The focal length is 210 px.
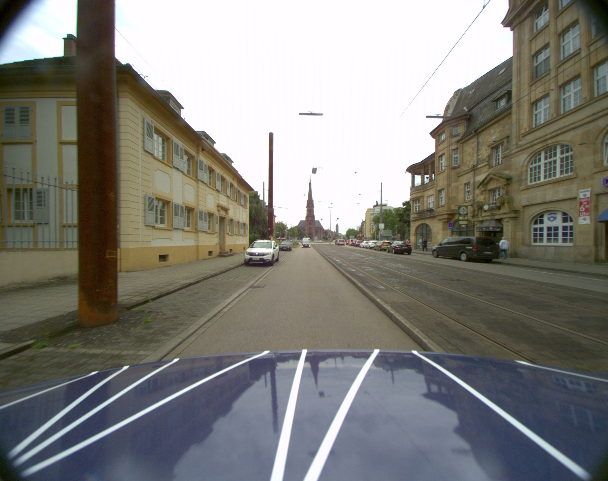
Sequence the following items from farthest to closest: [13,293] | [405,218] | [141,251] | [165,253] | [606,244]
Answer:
[405,218], [606,244], [165,253], [141,251], [13,293]

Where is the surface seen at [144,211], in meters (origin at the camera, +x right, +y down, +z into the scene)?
(-6.77, -1.30, 8.99)

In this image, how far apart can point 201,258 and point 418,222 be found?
28.7 m

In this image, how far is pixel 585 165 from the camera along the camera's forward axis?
12.5 metres

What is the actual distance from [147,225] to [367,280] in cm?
945

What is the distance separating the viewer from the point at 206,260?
46.6 feet

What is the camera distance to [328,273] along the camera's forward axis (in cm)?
1046

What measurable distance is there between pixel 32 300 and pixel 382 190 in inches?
1784

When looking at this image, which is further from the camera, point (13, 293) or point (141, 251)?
point (141, 251)

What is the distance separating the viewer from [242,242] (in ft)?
75.6

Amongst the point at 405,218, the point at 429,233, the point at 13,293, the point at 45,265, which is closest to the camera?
the point at 13,293

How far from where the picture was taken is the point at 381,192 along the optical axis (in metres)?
42.9

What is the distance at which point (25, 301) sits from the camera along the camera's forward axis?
200 inches

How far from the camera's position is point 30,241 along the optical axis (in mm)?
8261

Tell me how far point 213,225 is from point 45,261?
9440 mm

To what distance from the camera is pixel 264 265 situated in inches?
553

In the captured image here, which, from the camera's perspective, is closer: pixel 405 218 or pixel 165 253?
pixel 165 253

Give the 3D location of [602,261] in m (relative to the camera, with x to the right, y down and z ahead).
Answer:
(16.67, 1.06, 11.96)

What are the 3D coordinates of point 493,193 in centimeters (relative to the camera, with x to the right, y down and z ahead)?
(1687, -438, 1914)

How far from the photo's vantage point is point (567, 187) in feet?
44.0

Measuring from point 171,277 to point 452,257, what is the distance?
62.3 ft

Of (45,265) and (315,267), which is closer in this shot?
(45,265)

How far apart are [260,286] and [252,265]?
6334 mm
